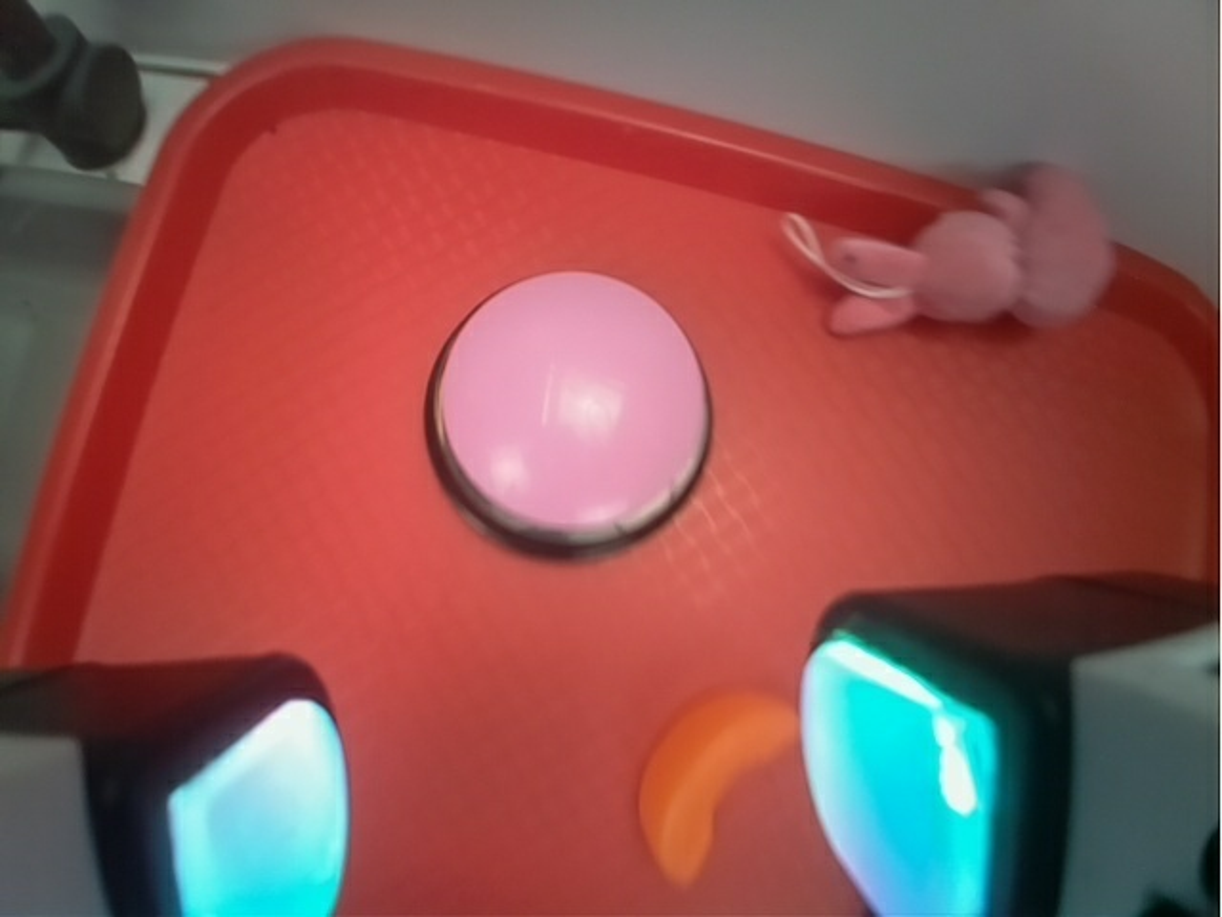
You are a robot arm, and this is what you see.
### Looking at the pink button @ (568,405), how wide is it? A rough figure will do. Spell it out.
Seven centimetres

